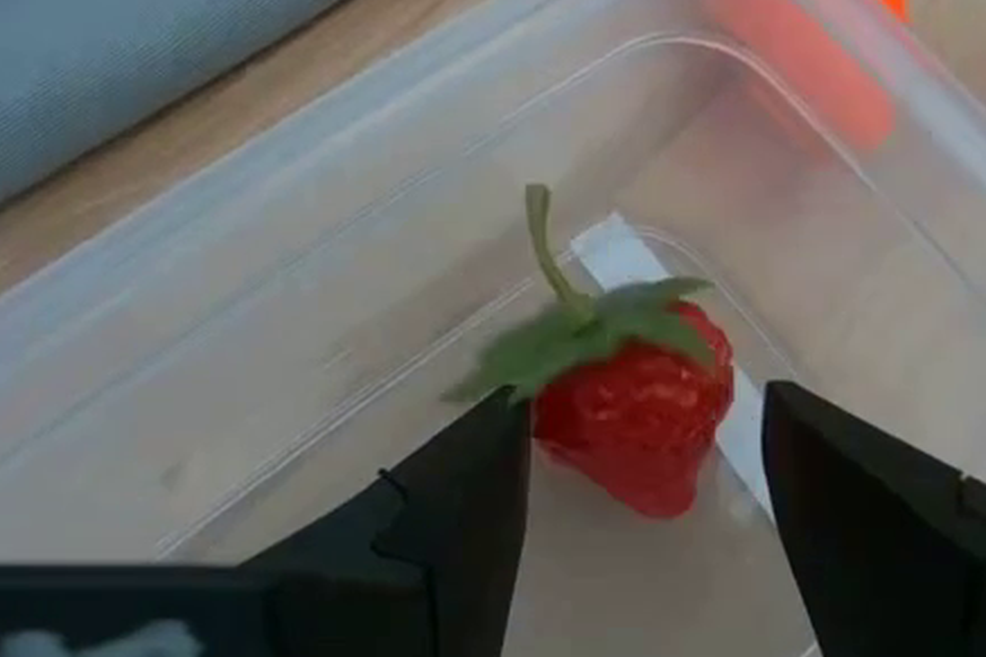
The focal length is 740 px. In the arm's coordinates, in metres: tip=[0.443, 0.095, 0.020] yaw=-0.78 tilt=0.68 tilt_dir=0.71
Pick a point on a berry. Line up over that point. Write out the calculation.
Berry: pixel (626, 409)
Spot straight below the gripper: (647, 411)
Offset right in the image ≈ -0.004 m
Offset up in the image ≈ -0.001 m
Image right, in the arm's axes = (cos(yaw), sin(yaw)) = (cos(-0.78), sin(-0.78)) = (0.711, -0.703)
Image up, in the arm's axes = (-sin(yaw), cos(yaw)) = (0.703, 0.711)
Move = offset right * image right + offset up * image up = -0.004 * (0.711, -0.703) + (-0.001) * (0.703, 0.711) = (-0.004, 0.002) m
New position = tip + move = (0.443, 0.095) + (-0.004, 0.002) = (0.439, 0.097) m
Length of the move = sqrt((-0.004)^2 + 0.002^2) = 0.004 m
Lined up already (within 0.02 m)? 0.004 < 0.02, so yes
